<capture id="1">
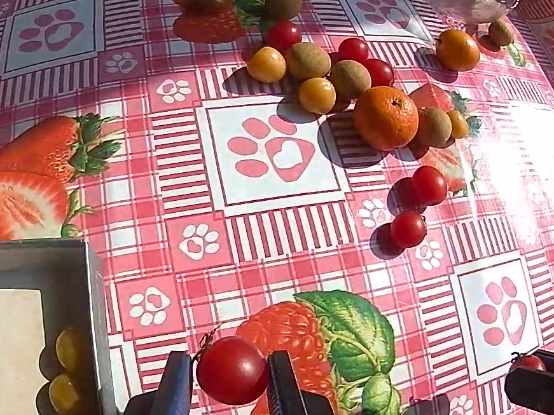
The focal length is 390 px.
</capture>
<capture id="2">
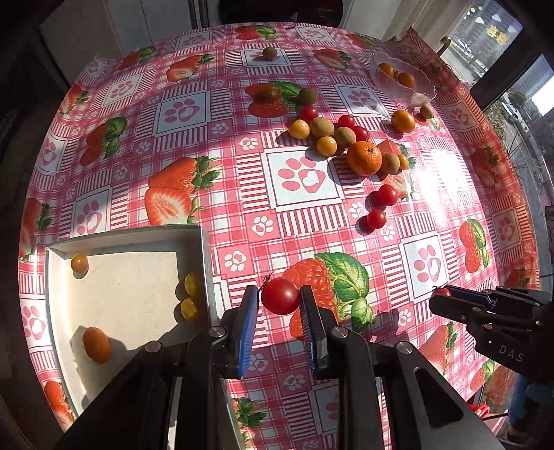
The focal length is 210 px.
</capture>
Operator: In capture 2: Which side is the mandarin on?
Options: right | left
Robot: right
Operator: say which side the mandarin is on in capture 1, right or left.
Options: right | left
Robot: right
